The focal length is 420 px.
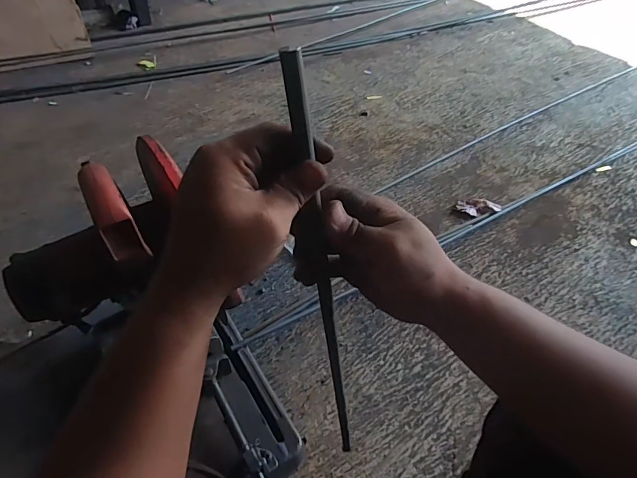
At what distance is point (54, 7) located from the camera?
5.474 ft

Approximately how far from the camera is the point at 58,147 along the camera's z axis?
136.2cm

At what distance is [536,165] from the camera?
53.05 inches

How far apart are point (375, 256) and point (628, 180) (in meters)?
1.416

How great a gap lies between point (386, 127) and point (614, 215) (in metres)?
0.747

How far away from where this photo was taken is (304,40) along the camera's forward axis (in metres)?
1.962

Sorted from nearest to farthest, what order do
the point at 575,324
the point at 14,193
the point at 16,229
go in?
the point at 575,324 < the point at 16,229 < the point at 14,193

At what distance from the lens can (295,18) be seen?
210.4cm

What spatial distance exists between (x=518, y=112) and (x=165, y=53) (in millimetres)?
1447

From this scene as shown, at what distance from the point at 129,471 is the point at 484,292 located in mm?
252

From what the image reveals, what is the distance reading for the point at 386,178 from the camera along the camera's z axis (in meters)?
1.300

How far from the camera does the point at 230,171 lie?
0.769 feet

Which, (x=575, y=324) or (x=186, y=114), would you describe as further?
(x=186, y=114)

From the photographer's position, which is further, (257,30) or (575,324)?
(257,30)

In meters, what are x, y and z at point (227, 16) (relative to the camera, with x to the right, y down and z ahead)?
(-0.453, -1.112, 2.092)

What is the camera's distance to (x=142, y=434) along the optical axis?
0.241 metres

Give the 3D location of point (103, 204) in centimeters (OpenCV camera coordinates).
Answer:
(-21.3, -3.4, 41.4)

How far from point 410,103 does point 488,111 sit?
0.945 feet

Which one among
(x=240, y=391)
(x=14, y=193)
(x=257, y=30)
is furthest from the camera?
(x=257, y=30)

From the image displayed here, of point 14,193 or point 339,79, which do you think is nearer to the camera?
point 14,193

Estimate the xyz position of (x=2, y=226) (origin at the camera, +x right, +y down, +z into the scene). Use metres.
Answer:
(-0.842, -0.032, 1.115)

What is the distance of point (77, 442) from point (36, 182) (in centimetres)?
132.8

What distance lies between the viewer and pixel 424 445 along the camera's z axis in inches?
31.46
